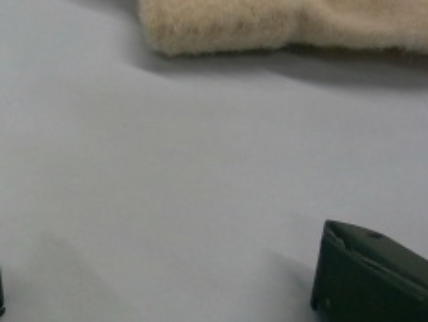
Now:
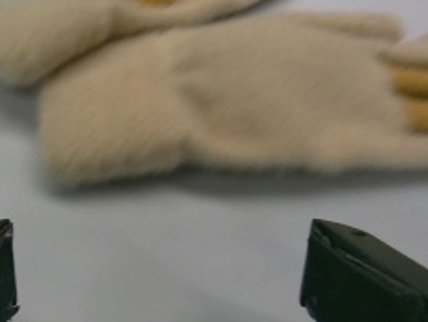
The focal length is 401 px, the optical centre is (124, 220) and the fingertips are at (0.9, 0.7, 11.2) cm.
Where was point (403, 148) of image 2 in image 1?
out of view
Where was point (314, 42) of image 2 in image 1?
out of view
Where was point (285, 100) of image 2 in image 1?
out of view
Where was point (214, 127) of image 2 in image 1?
out of view
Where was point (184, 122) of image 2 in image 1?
out of view
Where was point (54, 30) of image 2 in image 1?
out of view
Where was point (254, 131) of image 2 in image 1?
[379, 4]
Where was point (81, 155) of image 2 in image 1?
[191, 13]
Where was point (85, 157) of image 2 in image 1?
[194, 16]
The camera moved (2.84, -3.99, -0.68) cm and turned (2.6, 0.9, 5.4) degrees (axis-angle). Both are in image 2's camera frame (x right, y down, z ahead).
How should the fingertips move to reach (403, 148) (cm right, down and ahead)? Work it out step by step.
In image 1: out of view, so can't triangulate
Depth ~ 14.6 cm
Right of the camera ~ 10.3 cm
Down from the camera ~ -2.7 cm
From the fingertips = (right, down, depth) - fingertips = (10.3, -2.7, 14.6) - (0.9, 0.7, 11.2) = (9.4, -3.4, 3.4) cm
If I closed now, would that point be between the fingertips? no
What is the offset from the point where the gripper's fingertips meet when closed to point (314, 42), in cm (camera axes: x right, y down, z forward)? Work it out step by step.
In image 1: out of view, so can't triangulate
Depth ~ 15.4 cm
Right of the camera = (x - centre x) * depth / focal length = (314 - 124) * 15.4 / 401 = 7.3 cm
Down from the camera = (y - centre y) * depth / focal length = (42 - 220) * 15.4 / 401 = -6.8 cm
From the fingertips = (right, down, depth) - fingertips = (7.3, -6.8, 15.4) - (0.9, 0.7, 11.2) = (6.4, -7.5, 4.2) cm
If I closed now, would that point be between the fingertips? no
